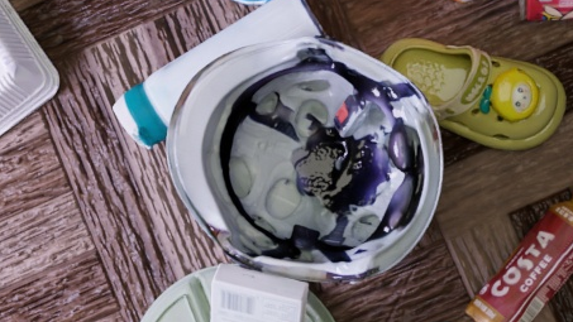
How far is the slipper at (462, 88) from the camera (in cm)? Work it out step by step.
Opposite edges: (381, 57), (566, 108)
Actual size across the view: about 18.7 cm
Size in pixels = sqrt((566 - 381)^2 + (108 - 57)^2) = 192 px
Focal length: about 1160 px
Distance from the camera = focal length * actual size / size in pixels = 1160 * 18.7 / 192 = 113.0 cm
